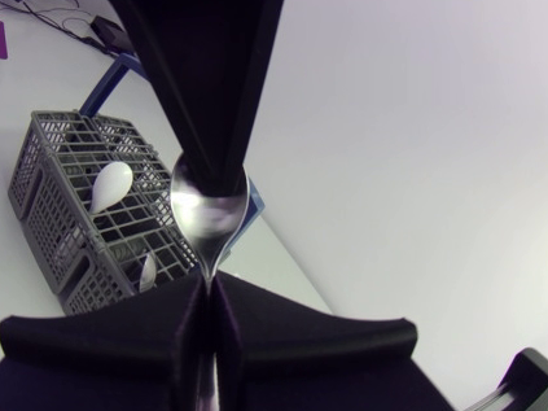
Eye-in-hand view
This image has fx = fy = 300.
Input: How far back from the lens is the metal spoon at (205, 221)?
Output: I'd say 104 mm.
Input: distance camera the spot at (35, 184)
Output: Looks like 222 mm.
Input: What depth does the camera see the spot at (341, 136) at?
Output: The spot at (341, 136) sits about 706 mm away.
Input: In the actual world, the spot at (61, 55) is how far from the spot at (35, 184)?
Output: Straight line: 578 mm.
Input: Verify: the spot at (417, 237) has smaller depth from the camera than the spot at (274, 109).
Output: Yes.
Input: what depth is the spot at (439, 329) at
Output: Around 624 mm.
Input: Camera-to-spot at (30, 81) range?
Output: 388 mm.
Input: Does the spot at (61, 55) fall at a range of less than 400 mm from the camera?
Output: No.
